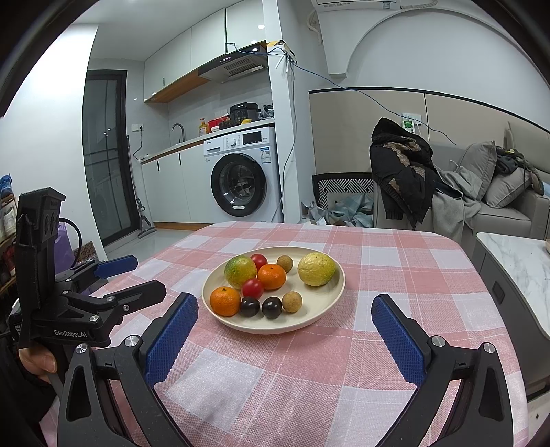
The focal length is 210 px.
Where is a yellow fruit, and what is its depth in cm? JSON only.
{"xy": [316, 269], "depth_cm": 27.7}
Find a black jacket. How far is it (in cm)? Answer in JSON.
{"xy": [400, 172], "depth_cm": 85.6}
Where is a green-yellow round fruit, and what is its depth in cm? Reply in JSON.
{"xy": [240, 272], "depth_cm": 28.0}
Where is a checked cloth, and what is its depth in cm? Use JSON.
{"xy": [309, 378], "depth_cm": 16.3}
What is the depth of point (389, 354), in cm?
17.1
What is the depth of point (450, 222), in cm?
84.7
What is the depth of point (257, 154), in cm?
135.4
